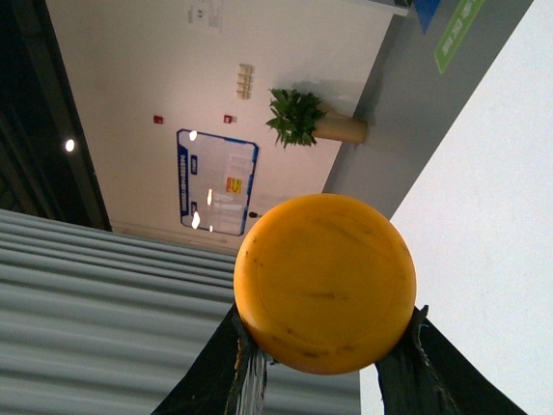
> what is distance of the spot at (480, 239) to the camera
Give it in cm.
44.9 cm
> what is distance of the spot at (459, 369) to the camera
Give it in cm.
6.9 cm
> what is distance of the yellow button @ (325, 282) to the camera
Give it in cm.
7.6 cm
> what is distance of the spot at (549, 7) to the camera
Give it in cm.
39.7 cm
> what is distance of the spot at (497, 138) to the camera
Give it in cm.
44.9 cm
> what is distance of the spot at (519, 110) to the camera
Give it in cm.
41.7 cm
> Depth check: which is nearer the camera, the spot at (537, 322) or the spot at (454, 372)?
the spot at (454, 372)
